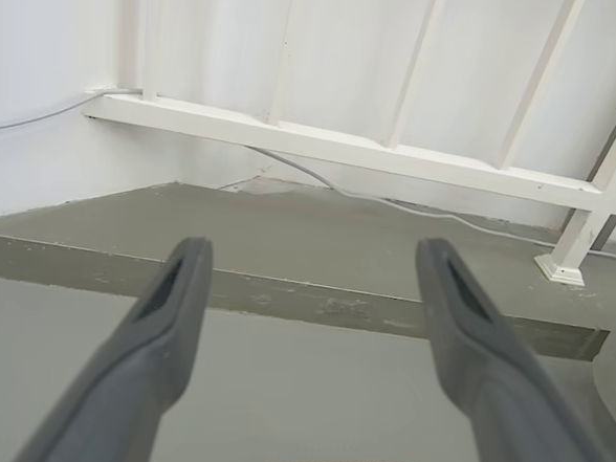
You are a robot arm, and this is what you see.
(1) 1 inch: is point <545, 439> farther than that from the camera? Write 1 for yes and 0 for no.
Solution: 1
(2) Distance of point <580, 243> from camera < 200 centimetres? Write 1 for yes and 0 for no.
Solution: 1
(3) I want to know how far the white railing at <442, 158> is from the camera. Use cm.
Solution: Around 80.3 centimetres.
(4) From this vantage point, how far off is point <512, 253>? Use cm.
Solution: Around 96.6 centimetres.
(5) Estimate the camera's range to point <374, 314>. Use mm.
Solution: Around 785 millimetres.
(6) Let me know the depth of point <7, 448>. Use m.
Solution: Around 0.519 metres.
